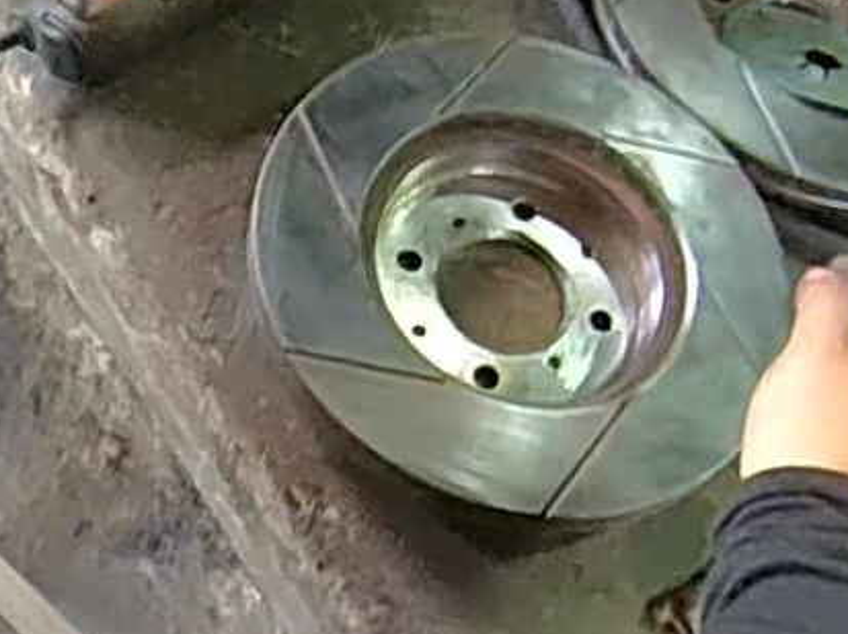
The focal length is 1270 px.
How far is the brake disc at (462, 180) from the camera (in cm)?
61.1
